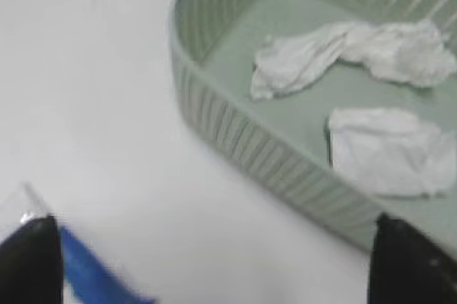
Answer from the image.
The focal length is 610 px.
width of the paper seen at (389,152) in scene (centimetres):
4.9
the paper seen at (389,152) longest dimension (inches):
2.8
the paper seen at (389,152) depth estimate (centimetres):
33.9
